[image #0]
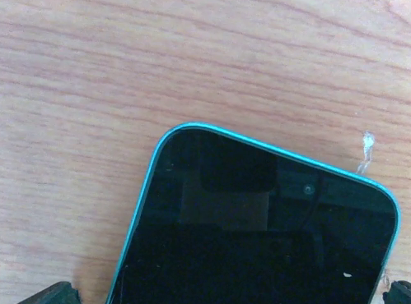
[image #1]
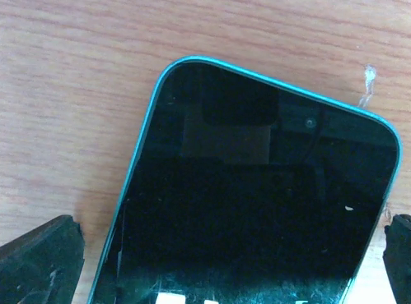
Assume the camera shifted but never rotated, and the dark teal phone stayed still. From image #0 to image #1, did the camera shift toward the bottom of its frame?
Yes.
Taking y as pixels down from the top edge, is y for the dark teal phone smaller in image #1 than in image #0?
Yes.
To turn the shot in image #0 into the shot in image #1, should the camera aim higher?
No.
